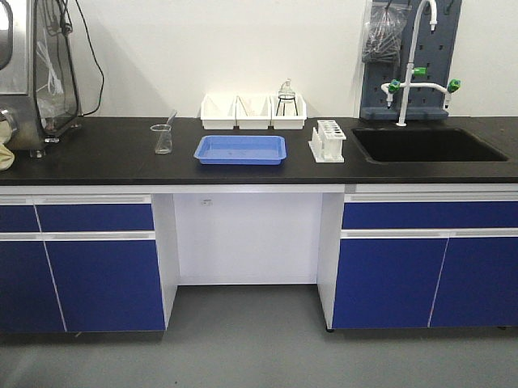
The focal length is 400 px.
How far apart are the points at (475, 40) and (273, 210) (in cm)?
119.4
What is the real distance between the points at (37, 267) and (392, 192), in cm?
132.6
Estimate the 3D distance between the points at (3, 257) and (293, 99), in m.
1.372
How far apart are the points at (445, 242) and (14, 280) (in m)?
1.615
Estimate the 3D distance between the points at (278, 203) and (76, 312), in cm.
93.5
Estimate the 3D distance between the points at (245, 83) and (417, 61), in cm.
80.9
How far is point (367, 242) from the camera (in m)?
1.451
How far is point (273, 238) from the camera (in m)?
1.844
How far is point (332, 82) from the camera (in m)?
1.903
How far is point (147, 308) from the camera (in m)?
1.586
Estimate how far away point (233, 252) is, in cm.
187.2
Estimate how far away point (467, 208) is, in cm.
139.4
